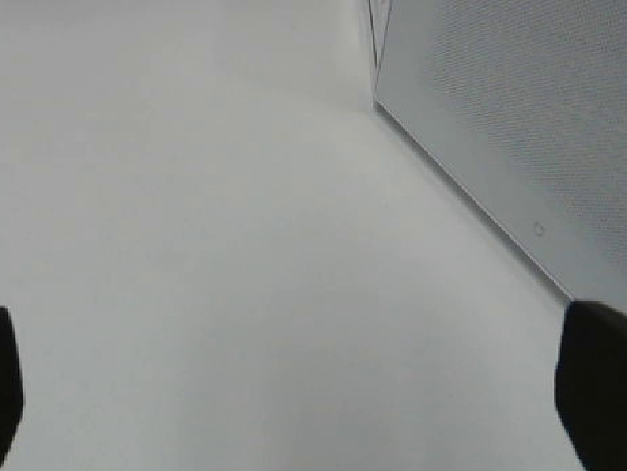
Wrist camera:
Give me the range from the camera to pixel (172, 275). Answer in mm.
approx. 421 mm

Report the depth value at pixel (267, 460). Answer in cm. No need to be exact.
approx. 36 cm

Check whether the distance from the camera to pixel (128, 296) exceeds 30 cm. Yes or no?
yes

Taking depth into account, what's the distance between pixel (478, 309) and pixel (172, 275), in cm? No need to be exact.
approx. 19 cm

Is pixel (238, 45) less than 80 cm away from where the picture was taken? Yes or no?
yes

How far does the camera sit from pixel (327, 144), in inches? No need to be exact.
approx. 20 in

